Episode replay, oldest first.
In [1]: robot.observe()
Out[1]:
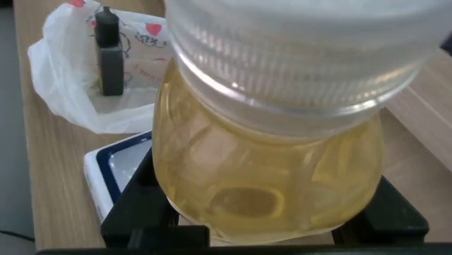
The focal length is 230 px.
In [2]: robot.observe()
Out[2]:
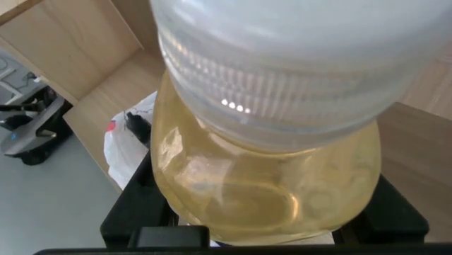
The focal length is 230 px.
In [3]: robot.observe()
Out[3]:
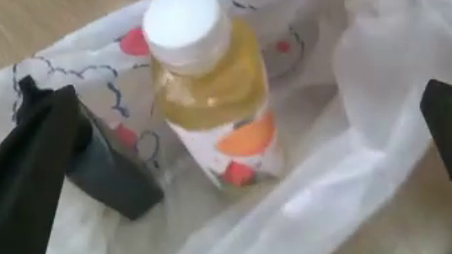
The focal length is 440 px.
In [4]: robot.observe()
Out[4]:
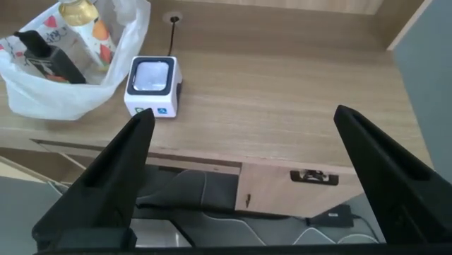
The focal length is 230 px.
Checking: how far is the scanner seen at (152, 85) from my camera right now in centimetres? 44.5 centimeters
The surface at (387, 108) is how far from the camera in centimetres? 49.7 centimeters
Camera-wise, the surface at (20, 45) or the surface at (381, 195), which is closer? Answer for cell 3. the surface at (381, 195)
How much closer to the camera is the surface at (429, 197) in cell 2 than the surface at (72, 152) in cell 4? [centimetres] 23.1 centimeters
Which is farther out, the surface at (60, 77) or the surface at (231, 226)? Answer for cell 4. the surface at (231, 226)
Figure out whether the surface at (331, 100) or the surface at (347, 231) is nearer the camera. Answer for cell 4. the surface at (331, 100)
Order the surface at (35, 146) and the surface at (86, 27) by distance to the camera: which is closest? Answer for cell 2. the surface at (86, 27)
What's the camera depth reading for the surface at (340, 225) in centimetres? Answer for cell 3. 24.1 centimeters
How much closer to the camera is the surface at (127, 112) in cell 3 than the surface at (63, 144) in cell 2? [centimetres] 126.8 centimeters
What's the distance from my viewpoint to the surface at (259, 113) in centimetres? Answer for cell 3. 23.1 centimeters
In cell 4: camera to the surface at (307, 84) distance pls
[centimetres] 52.8 centimeters
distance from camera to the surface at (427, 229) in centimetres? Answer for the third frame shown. 30.3 centimeters
